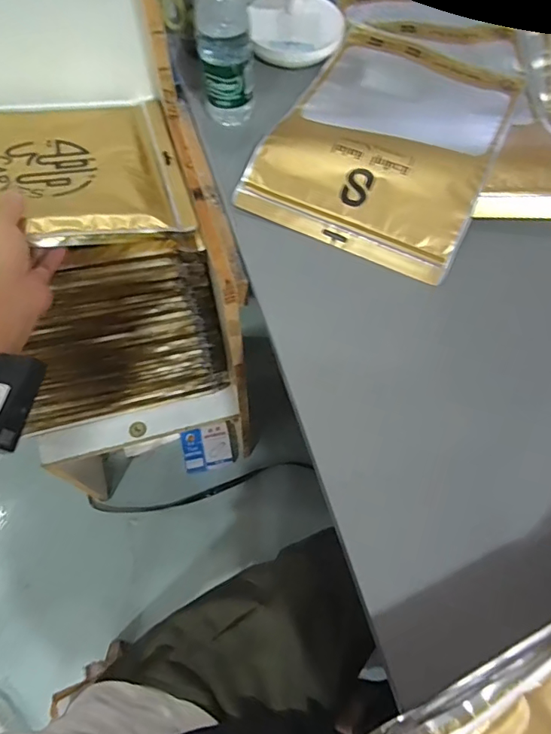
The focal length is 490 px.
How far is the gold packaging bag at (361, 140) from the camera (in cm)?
58.2
